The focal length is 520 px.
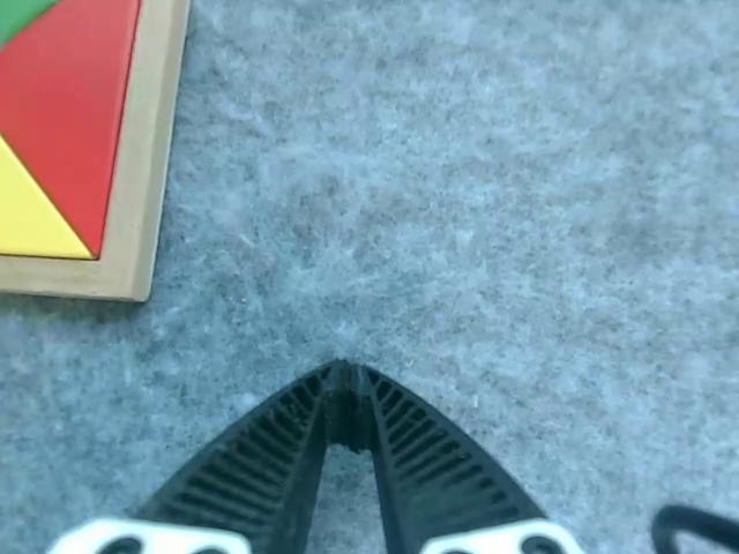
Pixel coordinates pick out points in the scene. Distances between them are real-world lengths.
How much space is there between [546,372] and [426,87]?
0.264 ft

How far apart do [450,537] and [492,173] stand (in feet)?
0.293

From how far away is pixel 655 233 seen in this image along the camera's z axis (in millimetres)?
130

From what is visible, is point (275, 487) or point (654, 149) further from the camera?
point (654, 149)

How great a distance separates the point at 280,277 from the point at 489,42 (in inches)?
3.32

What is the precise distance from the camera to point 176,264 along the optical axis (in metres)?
0.139

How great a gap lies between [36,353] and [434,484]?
113 millimetres

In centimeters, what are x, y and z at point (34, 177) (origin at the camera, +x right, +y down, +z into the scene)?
(-9.1, -2.6, 13.6)

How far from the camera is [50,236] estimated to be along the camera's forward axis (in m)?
0.133

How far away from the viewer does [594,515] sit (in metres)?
0.123

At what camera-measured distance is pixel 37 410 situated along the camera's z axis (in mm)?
136

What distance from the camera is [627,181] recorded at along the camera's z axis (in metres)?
0.133

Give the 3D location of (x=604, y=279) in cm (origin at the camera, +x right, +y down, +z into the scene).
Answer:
(5.5, 0.1, 13.0)

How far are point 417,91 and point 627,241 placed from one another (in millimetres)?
67

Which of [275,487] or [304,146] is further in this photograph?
[304,146]

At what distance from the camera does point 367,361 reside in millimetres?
131

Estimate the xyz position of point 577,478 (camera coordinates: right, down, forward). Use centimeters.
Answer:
(4.6, 4.8, 12.4)

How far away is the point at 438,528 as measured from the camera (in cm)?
7.9

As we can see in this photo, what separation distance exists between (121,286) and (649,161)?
13.7 cm

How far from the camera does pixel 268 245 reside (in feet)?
0.451
